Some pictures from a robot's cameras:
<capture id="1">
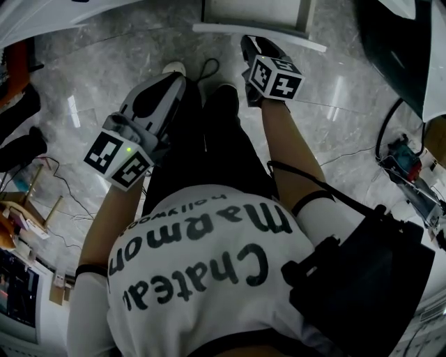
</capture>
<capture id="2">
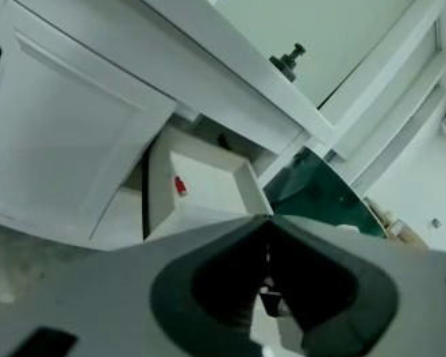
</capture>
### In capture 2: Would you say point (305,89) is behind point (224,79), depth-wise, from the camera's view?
Yes.

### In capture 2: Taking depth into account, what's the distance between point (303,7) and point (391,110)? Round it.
The 3D distance between point (303,7) and point (391,110) comes to 65 inches.

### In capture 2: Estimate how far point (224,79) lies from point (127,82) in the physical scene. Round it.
The Euclidean distance from point (127,82) to point (224,79) measures 6 inches.

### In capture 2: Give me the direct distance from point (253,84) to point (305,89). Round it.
The actual distance between point (253,84) and point (305,89) is close to 41 inches.

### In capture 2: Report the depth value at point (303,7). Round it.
Point (303,7) sits 28 inches from the camera.

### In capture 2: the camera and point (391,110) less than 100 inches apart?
Yes.

